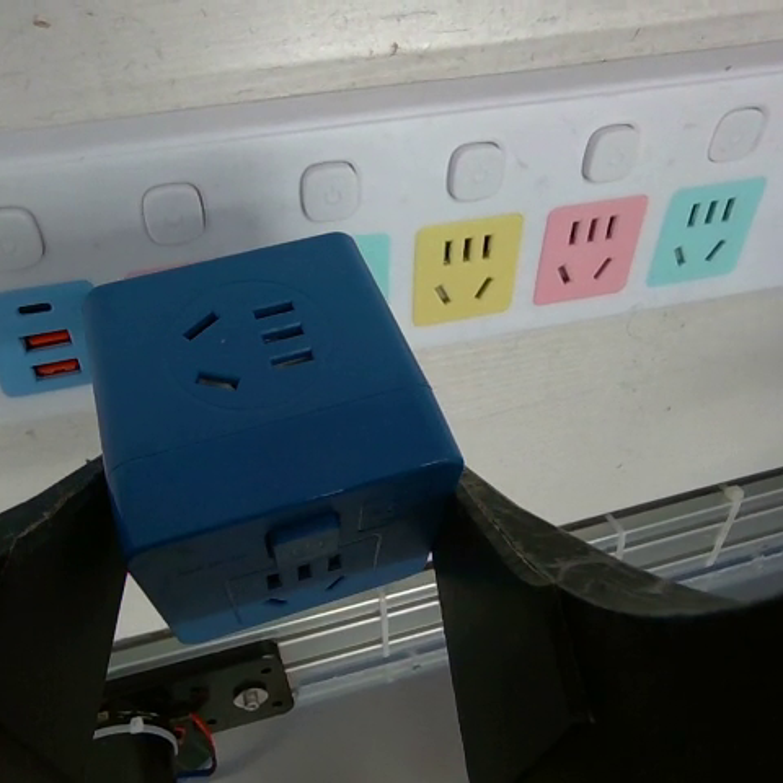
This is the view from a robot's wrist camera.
Q: After releasing the blue cube plug, which way in the camera image should the wrist move to get to the white power strip, right or left?
[A] left [B] right
A: B
Q: Shifting the blue cube plug which way, right or left in the camera view, would widen the horizontal gap between it and the white power strip?
[A] right [B] left
A: B
Q: If pixel size alone were used to judge real size, would that method overestimate or underestimate the white power strip relative to the blue cube plug?
[A] underestimate [B] overestimate
A: A
Q: If a depth cutoff kept only the closer of the white power strip and the blue cube plug, would the white power strip be kept?
[A] no [B] yes
A: A
Q: If y counts upward from the bottom of the image, does max(y of the blue cube plug, y of the white power strip) equal the y of the blue cube plug?
[A] yes [B] no
A: B
Q: When handing tools across in bottom-to-top image order, which of the blue cube plug or the white power strip passes over last?
[A] the blue cube plug [B] the white power strip
A: B
